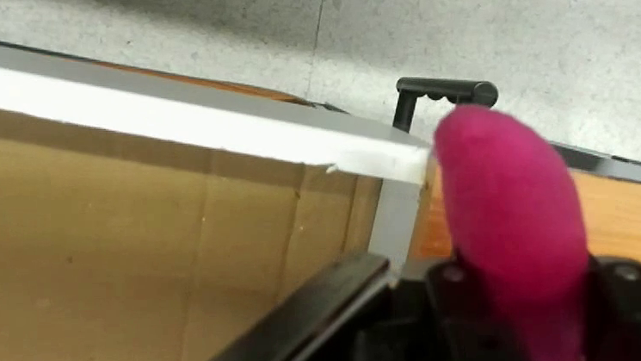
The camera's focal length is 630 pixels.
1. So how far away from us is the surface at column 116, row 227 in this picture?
11.1 in
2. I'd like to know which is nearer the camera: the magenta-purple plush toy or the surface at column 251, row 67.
the magenta-purple plush toy
